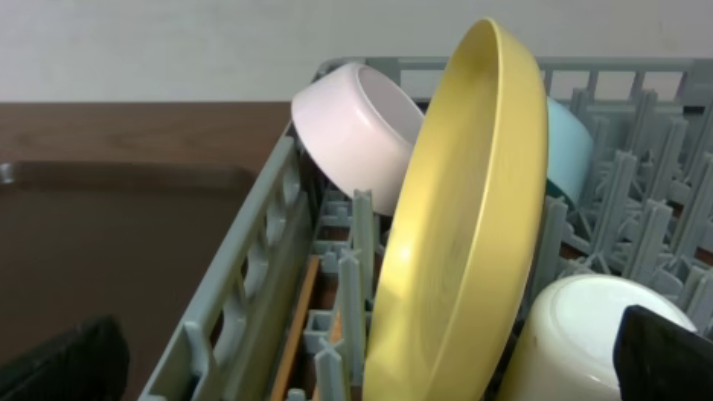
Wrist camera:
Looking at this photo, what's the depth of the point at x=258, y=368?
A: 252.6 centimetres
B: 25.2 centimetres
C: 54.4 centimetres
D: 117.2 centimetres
B

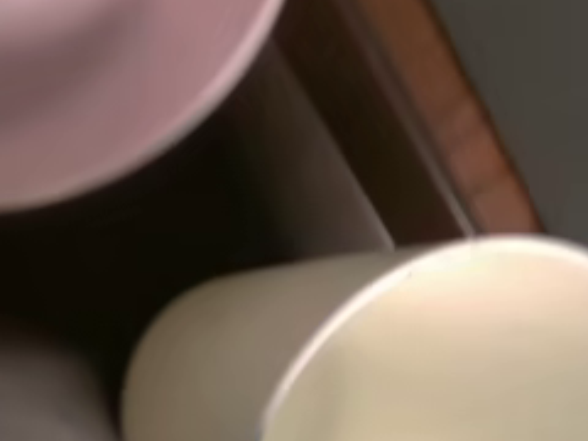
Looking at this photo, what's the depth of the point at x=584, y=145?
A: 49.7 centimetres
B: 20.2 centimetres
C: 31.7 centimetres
B

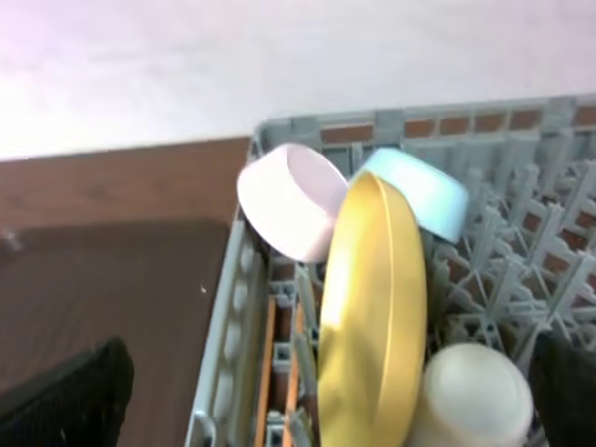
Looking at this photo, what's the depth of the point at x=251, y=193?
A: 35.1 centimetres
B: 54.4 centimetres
A

